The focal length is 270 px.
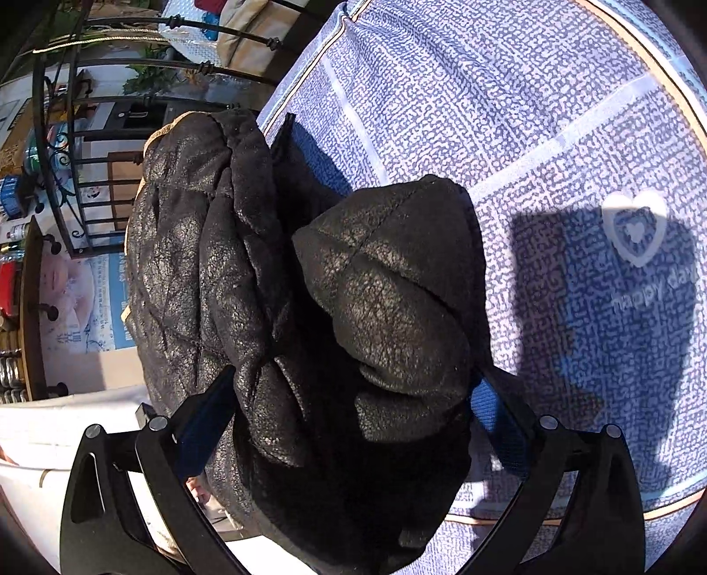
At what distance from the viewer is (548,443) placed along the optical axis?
0.184ft

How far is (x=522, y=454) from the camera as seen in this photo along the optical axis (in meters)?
0.061

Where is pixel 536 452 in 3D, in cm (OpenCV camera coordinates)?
(5.5, 4.9, 5.7)

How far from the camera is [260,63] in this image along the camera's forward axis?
2.438 ft

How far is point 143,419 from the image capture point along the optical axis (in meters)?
0.353

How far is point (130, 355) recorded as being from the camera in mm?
874

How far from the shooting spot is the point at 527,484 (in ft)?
0.148

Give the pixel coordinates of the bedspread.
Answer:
[553, 155]

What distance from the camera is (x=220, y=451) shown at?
3.85 inches

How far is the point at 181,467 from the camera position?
0.058m
